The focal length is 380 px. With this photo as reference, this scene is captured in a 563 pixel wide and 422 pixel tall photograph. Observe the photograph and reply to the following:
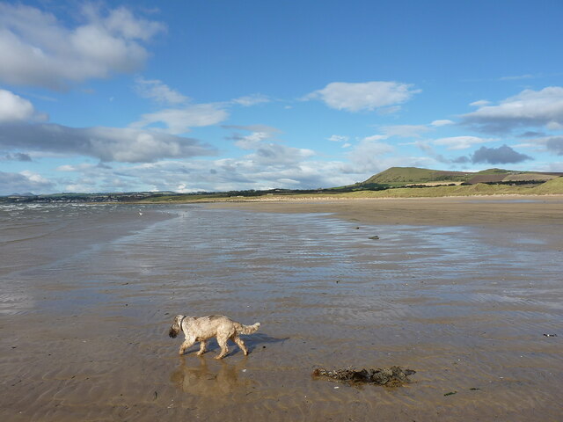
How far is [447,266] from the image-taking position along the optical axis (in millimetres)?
15734

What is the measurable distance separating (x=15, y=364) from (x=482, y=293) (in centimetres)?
1234

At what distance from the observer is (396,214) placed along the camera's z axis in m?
48.7

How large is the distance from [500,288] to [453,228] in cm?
1890

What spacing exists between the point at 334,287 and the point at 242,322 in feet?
14.0

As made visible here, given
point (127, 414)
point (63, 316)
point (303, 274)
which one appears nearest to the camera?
point (127, 414)

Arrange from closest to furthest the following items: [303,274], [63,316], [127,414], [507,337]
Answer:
[127,414]
[507,337]
[63,316]
[303,274]

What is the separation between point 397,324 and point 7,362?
27.5 feet

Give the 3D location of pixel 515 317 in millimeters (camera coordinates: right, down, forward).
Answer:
(5920, 2709, 9555)

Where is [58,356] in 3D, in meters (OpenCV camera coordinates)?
(-4.52, 2.95, 7.63)

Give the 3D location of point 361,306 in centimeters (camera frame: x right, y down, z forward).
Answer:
(227, 270, 1065)

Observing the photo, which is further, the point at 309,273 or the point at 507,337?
the point at 309,273

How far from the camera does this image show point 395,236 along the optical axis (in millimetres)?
25781

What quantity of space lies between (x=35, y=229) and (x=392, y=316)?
122 ft

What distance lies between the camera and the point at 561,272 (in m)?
14.2

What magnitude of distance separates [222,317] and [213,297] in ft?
13.1

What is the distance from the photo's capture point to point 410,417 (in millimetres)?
5531

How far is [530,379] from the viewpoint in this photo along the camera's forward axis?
21.4ft

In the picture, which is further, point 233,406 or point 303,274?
point 303,274

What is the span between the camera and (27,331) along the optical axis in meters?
9.05

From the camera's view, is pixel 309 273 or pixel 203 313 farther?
pixel 309 273

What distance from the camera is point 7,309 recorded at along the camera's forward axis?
420 inches

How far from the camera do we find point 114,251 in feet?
70.1
